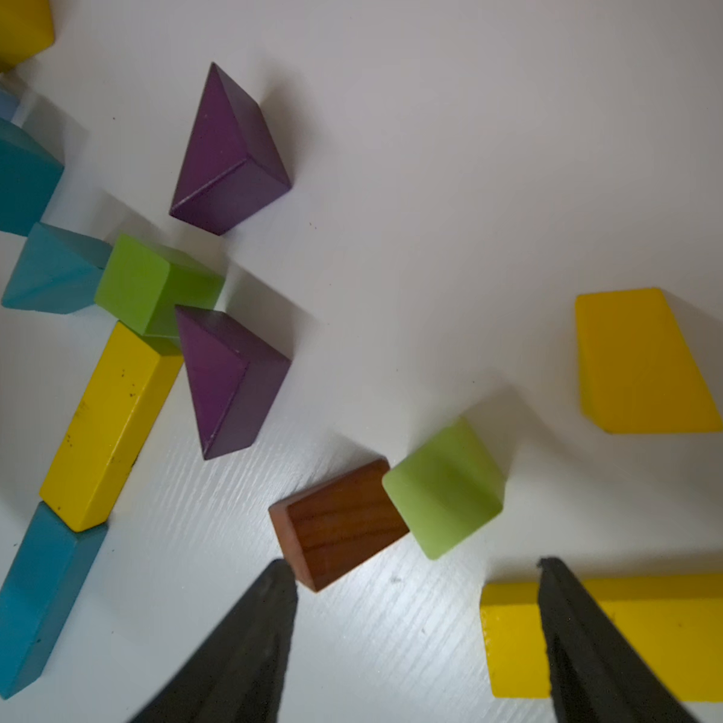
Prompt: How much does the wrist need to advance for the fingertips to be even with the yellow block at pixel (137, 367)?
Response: Something like 9.5 cm.

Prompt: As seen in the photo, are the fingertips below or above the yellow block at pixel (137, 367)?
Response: The fingertips appear below the yellow block at pixel (137, 367) in the photo.

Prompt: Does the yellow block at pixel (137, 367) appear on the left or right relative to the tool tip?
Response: My answer: left.

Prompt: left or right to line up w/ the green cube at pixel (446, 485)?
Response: Right for the green cube at pixel (446, 485).

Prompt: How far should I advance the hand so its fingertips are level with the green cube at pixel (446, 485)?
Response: Around 3.7 cm to go.

